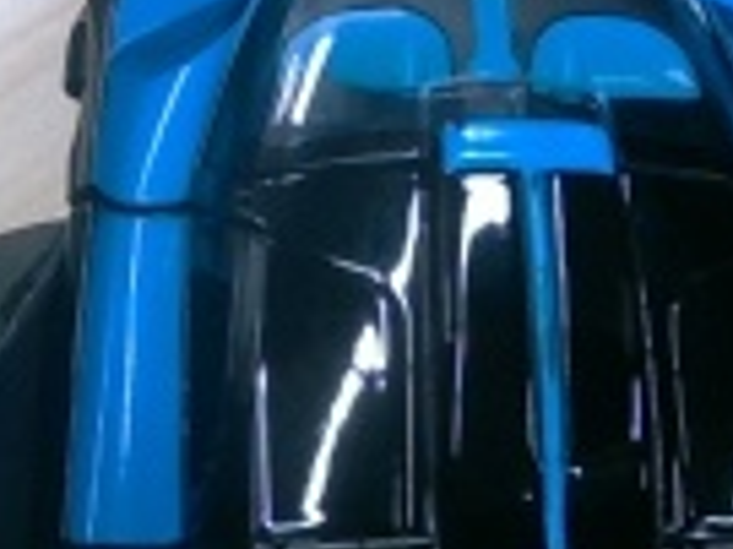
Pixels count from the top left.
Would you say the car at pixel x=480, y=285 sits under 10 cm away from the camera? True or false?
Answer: True
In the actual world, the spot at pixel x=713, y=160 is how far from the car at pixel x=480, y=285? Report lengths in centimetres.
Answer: Approx. 1.9 cm
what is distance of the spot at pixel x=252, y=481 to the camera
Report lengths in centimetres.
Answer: Approx. 7.8 cm
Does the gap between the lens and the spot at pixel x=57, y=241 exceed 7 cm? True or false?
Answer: True
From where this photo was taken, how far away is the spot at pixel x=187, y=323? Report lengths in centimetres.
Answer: Approx. 8.2 cm
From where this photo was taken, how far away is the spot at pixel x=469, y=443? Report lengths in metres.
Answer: Approx. 0.078 m
